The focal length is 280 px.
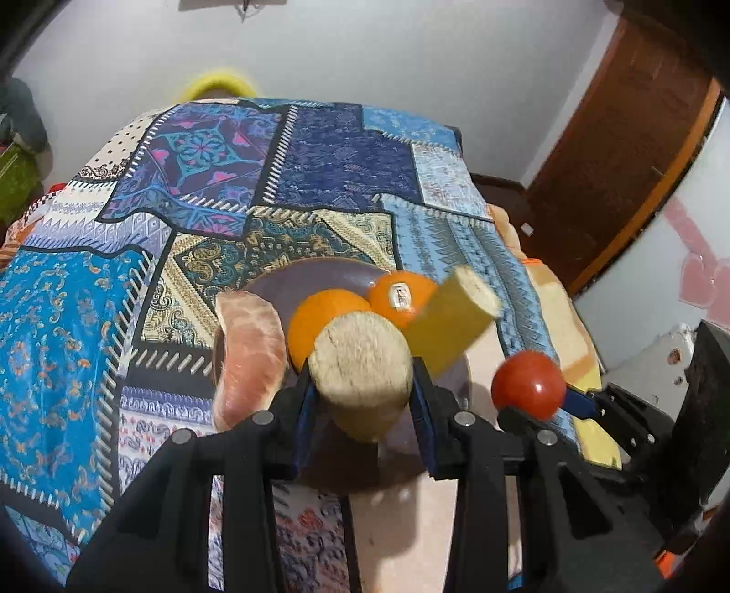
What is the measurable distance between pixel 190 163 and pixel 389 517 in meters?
0.407

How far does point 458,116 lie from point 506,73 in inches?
16.42

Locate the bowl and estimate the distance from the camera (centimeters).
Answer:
[310, 278], 23.7 centimeters

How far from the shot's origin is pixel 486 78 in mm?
1052

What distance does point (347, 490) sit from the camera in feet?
0.434

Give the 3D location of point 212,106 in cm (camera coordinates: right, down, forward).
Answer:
(-25.1, -30.9, 33.3)

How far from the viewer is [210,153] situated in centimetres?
29.1

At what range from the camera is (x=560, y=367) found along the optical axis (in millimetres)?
261

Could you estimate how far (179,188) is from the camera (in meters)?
0.247

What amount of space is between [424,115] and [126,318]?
147.8cm

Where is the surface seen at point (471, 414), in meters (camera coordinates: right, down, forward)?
(0.033, 0.038, 0.078)

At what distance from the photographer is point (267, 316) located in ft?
0.607

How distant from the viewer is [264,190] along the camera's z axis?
30.2cm

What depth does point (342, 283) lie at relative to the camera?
24.4 centimetres

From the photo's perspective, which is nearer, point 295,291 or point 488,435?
point 488,435

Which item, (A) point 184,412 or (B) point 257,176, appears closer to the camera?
(A) point 184,412

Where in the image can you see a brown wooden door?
[634,151]

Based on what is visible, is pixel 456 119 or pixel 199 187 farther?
pixel 456 119

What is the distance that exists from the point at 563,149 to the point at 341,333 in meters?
2.187
